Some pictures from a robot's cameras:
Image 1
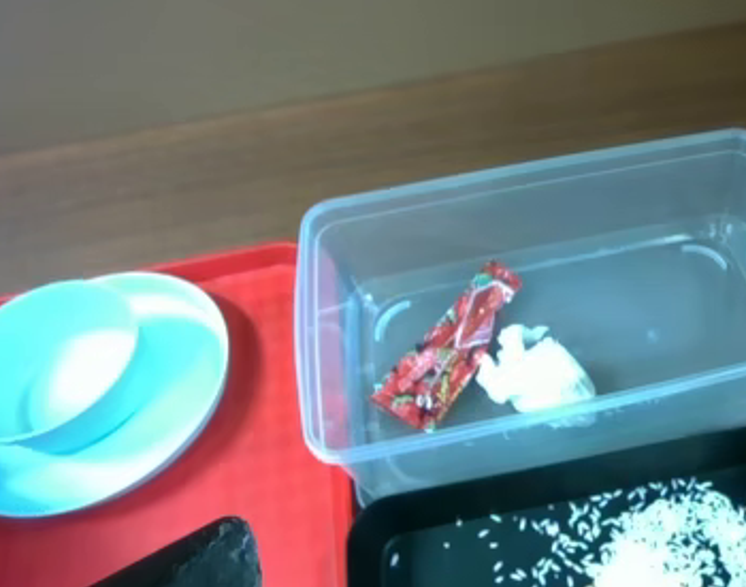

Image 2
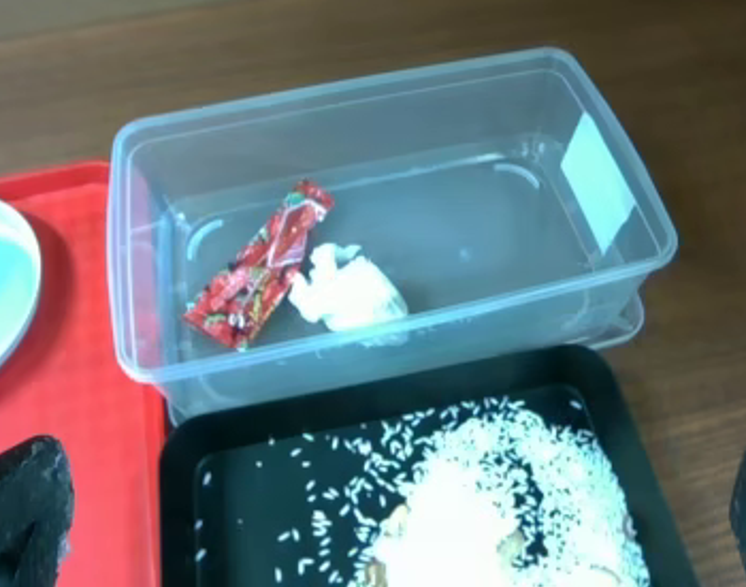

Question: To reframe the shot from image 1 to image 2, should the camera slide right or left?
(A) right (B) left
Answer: (A) right

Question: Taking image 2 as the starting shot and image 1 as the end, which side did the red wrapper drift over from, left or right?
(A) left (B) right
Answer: (A) left

